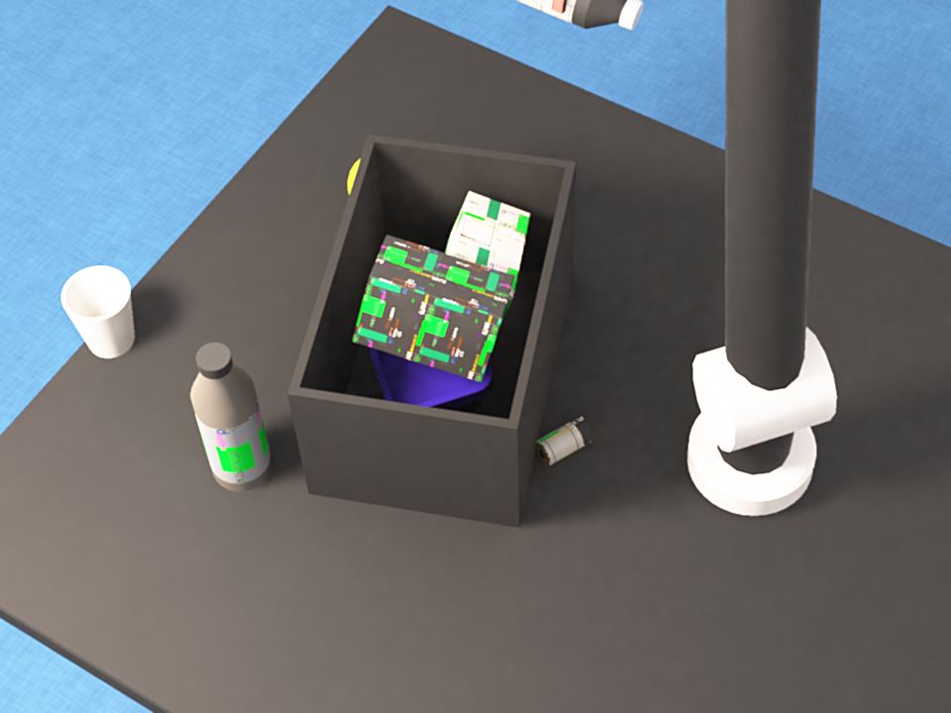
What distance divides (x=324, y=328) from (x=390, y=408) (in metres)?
0.121

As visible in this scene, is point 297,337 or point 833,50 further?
point 833,50

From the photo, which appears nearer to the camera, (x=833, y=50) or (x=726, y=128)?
(x=726, y=128)

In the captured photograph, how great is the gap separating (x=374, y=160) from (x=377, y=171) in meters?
0.023

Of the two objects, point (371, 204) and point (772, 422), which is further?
point (371, 204)

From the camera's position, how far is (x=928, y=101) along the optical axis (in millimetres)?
2856

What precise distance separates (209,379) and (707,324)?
51.2cm

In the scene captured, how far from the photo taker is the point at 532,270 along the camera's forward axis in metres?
1.790

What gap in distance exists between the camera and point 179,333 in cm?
176.4

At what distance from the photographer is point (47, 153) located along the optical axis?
9.346ft

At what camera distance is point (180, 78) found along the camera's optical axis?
2.934m

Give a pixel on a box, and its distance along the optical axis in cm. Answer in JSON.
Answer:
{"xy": [433, 308], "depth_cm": 153.7}

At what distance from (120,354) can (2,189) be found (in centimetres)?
116.3

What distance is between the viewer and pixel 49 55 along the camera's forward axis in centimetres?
297.3

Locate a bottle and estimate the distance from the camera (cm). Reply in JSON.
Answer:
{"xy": [230, 420], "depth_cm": 155.8}

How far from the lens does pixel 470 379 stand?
1644 millimetres

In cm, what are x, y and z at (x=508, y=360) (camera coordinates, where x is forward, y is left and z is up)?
(172.9, -3.2, -0.4)

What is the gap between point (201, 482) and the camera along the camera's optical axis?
166.5 cm

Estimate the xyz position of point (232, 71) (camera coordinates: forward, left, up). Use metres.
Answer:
(2.940, 0.404, 0.473)
